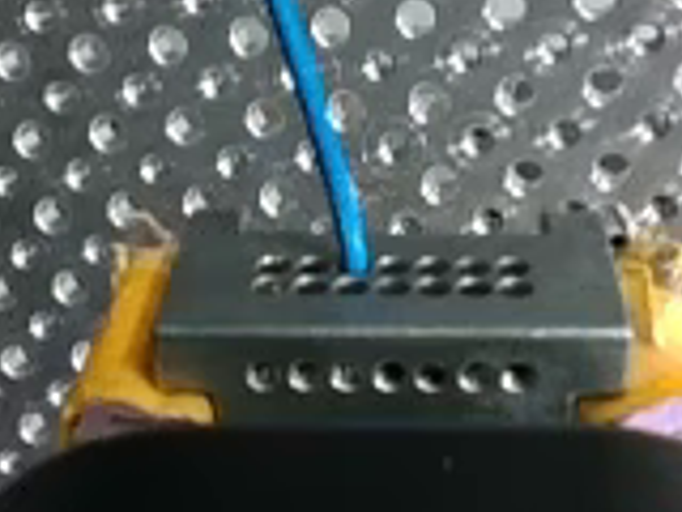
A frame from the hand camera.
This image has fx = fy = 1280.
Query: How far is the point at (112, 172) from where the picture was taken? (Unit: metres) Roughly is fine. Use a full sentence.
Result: The z-distance from the camera to the point at (112, 172) is 0.32 m.
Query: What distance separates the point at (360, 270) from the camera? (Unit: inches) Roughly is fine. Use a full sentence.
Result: The point at (360, 270) is at a depth of 5 in.
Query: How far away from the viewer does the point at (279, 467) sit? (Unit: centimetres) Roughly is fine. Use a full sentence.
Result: The depth of the point at (279, 467) is 9 cm.
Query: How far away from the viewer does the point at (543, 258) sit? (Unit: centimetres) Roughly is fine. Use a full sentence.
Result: The distance between the lens and the point at (543, 258) is 12 cm.
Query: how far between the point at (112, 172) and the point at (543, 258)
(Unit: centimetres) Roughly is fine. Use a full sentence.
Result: The Euclidean distance from the point at (112, 172) to the point at (543, 258) measures 21 cm.
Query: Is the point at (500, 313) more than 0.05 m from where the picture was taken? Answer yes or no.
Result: yes
